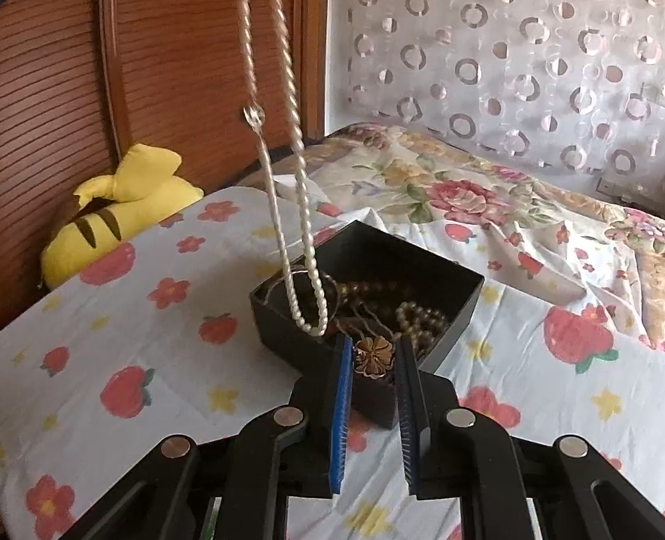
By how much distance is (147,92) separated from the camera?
75.5 centimetres

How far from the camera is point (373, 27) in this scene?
1784 mm

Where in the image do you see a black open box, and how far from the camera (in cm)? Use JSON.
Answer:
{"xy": [438, 267], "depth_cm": 28.8}

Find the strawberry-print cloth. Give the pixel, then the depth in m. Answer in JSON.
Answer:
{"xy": [138, 331], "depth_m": 0.303}

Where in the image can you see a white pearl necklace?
(297, 141)

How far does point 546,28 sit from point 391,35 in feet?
2.853

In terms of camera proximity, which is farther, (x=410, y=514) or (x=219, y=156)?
(x=219, y=156)

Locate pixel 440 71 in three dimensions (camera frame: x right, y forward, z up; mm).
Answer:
(570, 1736, 1093)

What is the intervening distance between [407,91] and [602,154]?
3.805 feet

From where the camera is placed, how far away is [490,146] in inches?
71.76

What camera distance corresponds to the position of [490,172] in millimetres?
1180

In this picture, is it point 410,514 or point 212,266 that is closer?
point 410,514

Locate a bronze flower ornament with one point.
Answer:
(374,359)

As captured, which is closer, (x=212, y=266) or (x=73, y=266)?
(x=212, y=266)

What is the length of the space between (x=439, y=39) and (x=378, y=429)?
2013 mm

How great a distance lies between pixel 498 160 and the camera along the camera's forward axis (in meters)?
1.842

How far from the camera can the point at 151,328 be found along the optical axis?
0.306 meters

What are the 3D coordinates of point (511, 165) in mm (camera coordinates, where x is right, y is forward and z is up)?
(987, 1812, 582)

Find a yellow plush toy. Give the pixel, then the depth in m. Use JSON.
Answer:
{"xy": [126, 206], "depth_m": 0.653}

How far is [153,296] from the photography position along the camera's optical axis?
339mm

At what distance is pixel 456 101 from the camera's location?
178.8 centimetres

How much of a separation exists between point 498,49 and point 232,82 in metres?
1.378

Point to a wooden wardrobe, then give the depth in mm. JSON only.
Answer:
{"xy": [168, 52], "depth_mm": 748}
